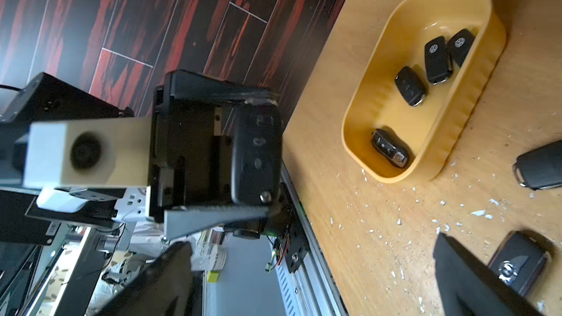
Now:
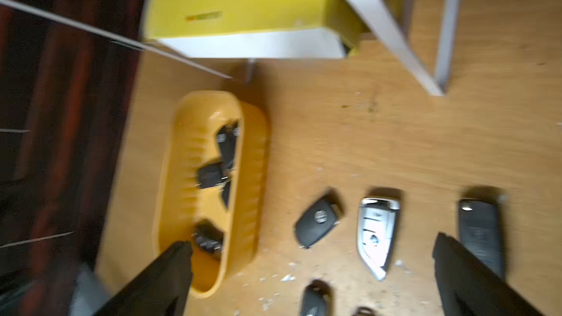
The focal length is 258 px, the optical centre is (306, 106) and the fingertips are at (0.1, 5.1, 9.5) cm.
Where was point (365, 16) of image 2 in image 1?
out of view
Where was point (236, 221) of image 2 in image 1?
[439, 130]
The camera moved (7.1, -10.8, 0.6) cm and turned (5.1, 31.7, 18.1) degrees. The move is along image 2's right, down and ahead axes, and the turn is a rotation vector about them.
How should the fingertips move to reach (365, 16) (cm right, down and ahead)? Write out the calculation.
Same point in image 1: out of view, so can't triangulate
Depth by eye ≈ 10.8 cm
Right of the camera ≈ 2.5 cm
Down from the camera ≈ -3.5 cm
Offset = (right, down, depth) − fingertips = (2.5, -3.5, 10.8) − (0.1, 5.1, 9.5) = (2.4, -8.6, 1.3) cm
Is that point where the fingertips would close? no
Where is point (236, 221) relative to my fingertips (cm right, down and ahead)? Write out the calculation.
Same point in image 1: (439, 130)
Lens distortion: small
With the camera's turn undone = (439, 130) rotated by (-5.1, -31.7, -18.1) degrees = (293, 133)
Shift in y = 133 − 221 = -88 px
Pixels from centre = 133 − 106 = 27 px
Depth = (focal length × move down − pixels from centre × move ahead) ÷ shift = (258 × (-10.8) − 27 × 0.6) ÷ (-88) = (-2786.4 − 16.2) ÷ (-88) = -2802.6 ÷ (-88) = 31.8 cm
Right of the camera ≈ -8.7 cm
Down from the camera ≈ 13.4 cm
Offset = (right, down, depth) − fingertips = (-8.7, 13.4, 31.8) − (0.1, 5.1, 9.5) = (-8.8, 8.3, 22.3) cm
Is that point where the fingertips would close? no
